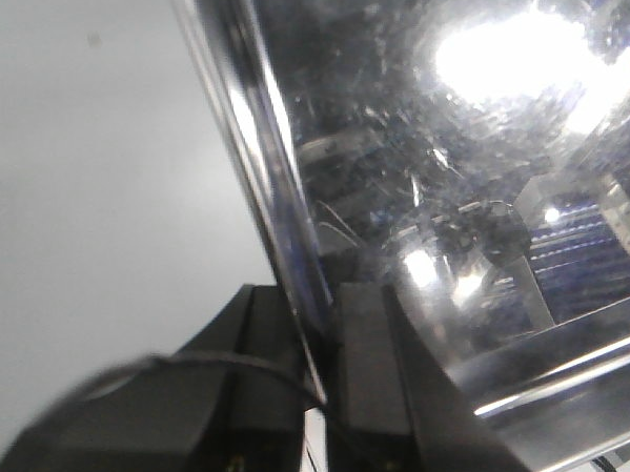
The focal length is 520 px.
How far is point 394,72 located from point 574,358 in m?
0.113

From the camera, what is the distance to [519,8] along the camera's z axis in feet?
0.446

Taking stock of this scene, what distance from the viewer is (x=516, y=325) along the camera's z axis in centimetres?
17.0

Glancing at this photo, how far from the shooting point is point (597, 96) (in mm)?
153

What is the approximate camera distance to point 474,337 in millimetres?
169

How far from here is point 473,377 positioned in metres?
0.173

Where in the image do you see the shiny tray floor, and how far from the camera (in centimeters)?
[456, 169], 15.0 centimeters

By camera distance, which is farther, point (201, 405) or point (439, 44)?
point (439, 44)

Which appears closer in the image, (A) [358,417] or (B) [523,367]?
(A) [358,417]

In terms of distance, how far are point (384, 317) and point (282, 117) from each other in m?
0.061

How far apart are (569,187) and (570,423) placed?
0.074 metres

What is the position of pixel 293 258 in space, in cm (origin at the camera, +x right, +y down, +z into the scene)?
(-0.5, 0.5, 12.9)

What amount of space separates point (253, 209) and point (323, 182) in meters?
0.020

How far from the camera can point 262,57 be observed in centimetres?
13.0

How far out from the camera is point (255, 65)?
0.426 feet

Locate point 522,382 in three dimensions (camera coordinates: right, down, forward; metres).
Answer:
(0.067, 0.048, 0.175)

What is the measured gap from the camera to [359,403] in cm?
7.6

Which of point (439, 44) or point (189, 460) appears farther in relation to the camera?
point (439, 44)
